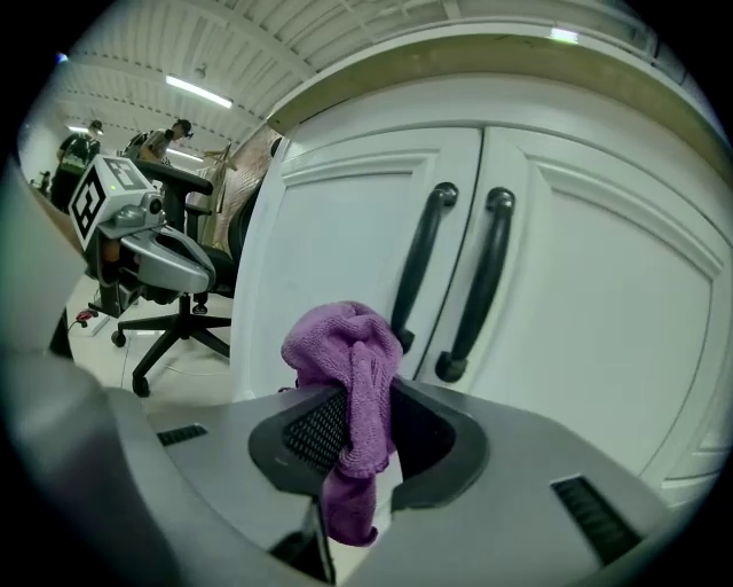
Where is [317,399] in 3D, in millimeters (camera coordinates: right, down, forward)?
(-24, 49, 72)

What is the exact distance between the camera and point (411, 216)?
0.387 feet

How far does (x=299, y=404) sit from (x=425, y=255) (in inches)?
3.72

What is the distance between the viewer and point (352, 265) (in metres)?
0.14

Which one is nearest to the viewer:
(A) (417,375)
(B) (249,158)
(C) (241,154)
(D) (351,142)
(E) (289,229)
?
(A) (417,375)

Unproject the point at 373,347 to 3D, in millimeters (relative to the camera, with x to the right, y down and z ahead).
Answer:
(3, 33, 104)

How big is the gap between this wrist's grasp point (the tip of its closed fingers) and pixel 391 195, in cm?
13.8

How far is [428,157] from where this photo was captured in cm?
11.1

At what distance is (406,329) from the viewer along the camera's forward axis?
0.341ft

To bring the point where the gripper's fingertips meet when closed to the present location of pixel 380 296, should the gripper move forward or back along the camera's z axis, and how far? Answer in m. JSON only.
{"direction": "forward", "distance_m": 0.021}

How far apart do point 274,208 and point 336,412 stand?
0.881ft

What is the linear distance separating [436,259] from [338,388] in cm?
9.7

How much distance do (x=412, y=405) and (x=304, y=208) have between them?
0.712 feet

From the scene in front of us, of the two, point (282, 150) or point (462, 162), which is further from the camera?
point (282, 150)

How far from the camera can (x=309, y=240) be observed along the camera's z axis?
177mm

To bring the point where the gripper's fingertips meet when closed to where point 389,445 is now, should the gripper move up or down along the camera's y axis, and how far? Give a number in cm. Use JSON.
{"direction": "down", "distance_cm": 3.9}

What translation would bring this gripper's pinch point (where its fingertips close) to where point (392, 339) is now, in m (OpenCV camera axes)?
(0.022, -0.024, 0.002)

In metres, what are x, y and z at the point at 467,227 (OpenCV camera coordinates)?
(0.062, -0.042, 0.096)

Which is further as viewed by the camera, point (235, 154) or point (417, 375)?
point (235, 154)

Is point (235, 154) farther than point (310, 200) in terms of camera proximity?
Yes

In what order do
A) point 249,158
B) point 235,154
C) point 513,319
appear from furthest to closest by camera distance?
point 235,154 → point 249,158 → point 513,319

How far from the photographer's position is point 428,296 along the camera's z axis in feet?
0.35

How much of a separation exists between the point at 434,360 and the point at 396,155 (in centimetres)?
16.5

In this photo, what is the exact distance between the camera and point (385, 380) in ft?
0.31

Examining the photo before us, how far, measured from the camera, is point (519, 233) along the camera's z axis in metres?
0.08

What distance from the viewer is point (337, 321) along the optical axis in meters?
0.10

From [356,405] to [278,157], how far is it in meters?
0.37
